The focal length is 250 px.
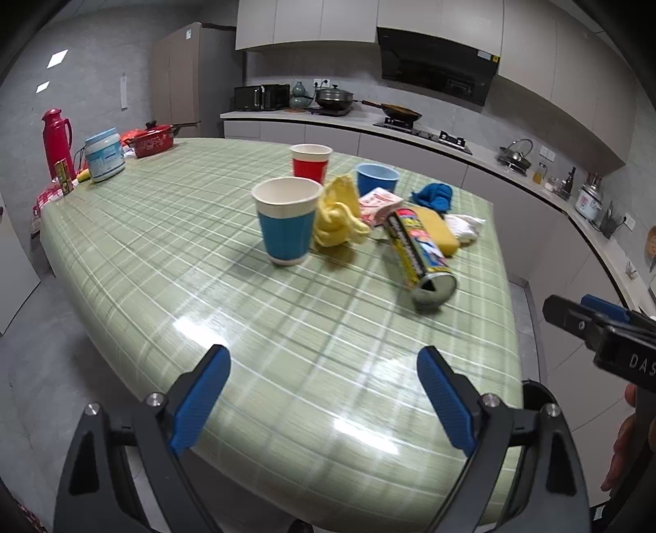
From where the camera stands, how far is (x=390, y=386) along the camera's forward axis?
186 millimetres

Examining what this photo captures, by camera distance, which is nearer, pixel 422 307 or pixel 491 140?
pixel 422 307

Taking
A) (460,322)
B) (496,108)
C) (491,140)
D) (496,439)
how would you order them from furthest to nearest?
(491,140) → (496,108) → (460,322) → (496,439)

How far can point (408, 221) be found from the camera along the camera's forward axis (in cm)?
28.7

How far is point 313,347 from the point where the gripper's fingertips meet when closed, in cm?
8.2

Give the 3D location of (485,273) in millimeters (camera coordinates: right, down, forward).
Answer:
(239, -9, 305)

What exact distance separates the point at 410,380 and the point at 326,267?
15.6 centimetres

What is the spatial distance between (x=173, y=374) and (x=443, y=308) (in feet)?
0.910

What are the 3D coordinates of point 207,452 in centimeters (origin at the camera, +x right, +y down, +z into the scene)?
(-9.0, 13.8, 15.1)

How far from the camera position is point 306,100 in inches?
71.30

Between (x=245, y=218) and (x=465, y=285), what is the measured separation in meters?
0.325

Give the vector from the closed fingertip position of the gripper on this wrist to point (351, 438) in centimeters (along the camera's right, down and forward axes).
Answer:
(2.3, 7.9, 2.1)

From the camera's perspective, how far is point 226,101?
1.900 metres

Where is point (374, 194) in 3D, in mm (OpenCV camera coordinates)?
(86, -136, 378)

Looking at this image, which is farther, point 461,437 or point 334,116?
point 334,116

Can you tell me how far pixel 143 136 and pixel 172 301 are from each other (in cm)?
80.8

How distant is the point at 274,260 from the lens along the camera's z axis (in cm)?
28.1

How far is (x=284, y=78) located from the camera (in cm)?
187.5

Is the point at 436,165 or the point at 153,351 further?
the point at 436,165

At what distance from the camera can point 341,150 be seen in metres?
1.669

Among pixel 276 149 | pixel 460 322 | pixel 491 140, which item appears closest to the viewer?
pixel 460 322

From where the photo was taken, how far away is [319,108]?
5.718 feet

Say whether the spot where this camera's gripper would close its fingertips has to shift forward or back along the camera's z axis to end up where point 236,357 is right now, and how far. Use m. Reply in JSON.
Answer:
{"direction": "forward", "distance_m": 0.063}

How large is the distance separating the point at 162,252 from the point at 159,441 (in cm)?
30.0

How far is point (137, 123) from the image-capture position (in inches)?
69.73

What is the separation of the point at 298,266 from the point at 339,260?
50 mm

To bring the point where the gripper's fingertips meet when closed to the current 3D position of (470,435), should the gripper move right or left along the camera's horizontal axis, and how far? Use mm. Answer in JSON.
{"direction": "right", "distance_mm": 48}
